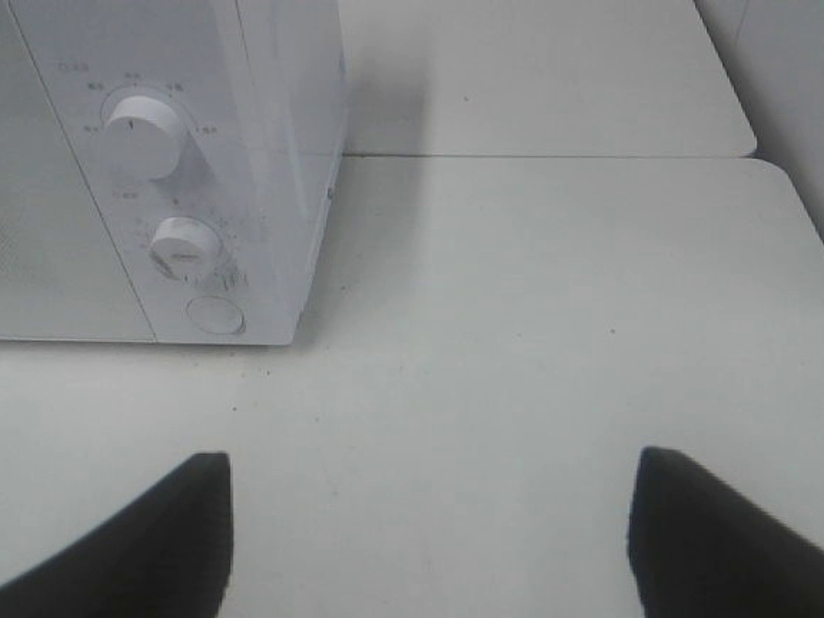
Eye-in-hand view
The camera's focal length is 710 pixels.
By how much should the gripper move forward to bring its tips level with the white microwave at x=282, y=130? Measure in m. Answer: 0.349 meters.
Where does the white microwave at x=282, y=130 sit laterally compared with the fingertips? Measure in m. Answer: 0.084 meters to the left.
